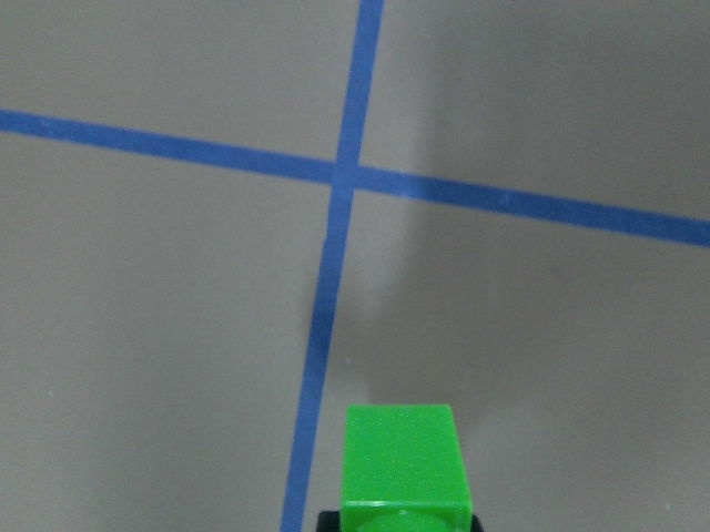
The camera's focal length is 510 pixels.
Question: how far away is the surface at column 342, row 443 from the surface at column 110, row 423
(a) 170 mm
(b) 53 mm
(c) 115 mm
(d) 78 mm
Answer: c

Question: how far away is the surface at column 650, row 514 from the surface at column 337, row 118
(a) 443 mm
(b) 217 mm
Answer: b

Question: how far away is the surface at column 107, row 119 from the surface at column 435, row 113
(a) 150 mm
(b) 83 mm
Answer: a

Question: Let me know the depth of the surface at column 650, row 514.
(a) 552 mm
(b) 347 mm
(c) 137 mm
(d) 218 mm
Answer: d

